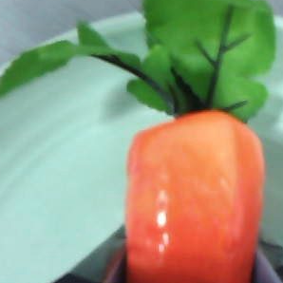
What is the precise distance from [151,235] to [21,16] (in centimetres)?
14.1

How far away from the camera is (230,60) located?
0.124 meters

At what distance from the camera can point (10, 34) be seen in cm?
20.0

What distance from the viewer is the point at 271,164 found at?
14.3cm

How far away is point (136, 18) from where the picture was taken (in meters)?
0.147

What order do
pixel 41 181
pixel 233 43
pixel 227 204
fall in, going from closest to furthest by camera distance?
pixel 227 204 → pixel 233 43 → pixel 41 181

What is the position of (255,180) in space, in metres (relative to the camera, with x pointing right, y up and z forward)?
(0.028, -0.010, 0.104)

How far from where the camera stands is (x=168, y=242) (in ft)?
0.320

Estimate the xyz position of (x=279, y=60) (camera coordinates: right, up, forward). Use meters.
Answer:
(0.046, 0.027, 0.139)

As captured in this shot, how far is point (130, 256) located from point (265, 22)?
76 millimetres

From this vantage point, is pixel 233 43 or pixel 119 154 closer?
pixel 233 43

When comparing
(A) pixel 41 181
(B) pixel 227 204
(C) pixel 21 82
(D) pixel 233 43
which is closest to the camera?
(B) pixel 227 204

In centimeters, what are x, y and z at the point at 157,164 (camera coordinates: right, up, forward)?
(0.4, -0.6, 10.4)

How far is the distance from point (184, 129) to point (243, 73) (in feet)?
0.102

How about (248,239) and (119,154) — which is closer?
(248,239)

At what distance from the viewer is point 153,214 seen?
10.0cm

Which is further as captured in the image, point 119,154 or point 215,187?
point 119,154

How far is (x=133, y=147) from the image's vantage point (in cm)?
11.3

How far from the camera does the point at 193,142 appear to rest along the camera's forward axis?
4.10 inches

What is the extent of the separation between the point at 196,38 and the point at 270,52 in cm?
2.2

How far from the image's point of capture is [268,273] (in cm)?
9.7
